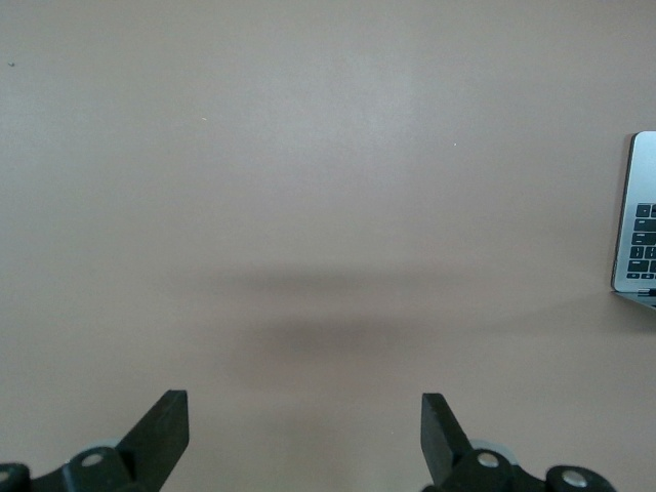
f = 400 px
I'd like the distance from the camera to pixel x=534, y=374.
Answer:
approximately 560 mm
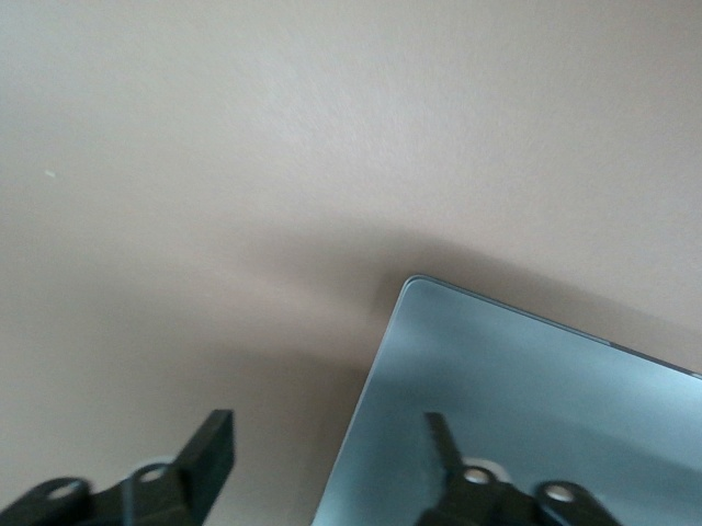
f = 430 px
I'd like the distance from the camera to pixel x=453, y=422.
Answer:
approximately 263 mm
